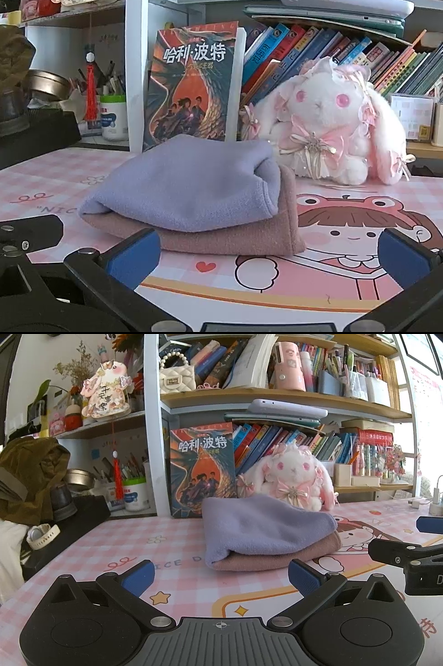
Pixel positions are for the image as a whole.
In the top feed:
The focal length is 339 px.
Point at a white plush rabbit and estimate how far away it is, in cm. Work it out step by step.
Location: (328, 125)
Edges: (289, 79), (363, 181)
Size in pixels = √((363 - 289)² + (181 - 79)²) = 126 px
True size ≈ 18.0 cm
Depth = focal length · true size / size in pixels = 339 · 18.0 / 126 = 48.4 cm
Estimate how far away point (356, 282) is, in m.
0.246
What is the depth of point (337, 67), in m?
0.453
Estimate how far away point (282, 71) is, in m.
0.597
